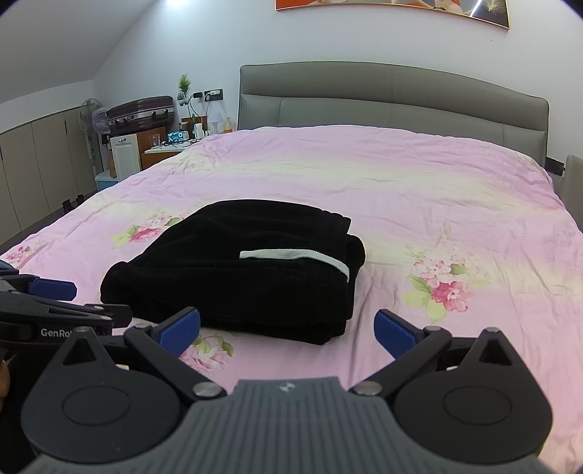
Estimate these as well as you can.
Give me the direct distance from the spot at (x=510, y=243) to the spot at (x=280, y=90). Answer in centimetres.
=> 156.0 cm or so.
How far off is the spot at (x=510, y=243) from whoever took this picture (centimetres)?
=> Close to 47.0 cm.
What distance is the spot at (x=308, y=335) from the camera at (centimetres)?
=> 30.1 cm or so.
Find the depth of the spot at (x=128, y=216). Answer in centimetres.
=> I'd estimate 59.5 cm.
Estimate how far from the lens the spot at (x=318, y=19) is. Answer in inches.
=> I'd say 52.6 in.
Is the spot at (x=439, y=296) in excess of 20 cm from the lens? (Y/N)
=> Y.
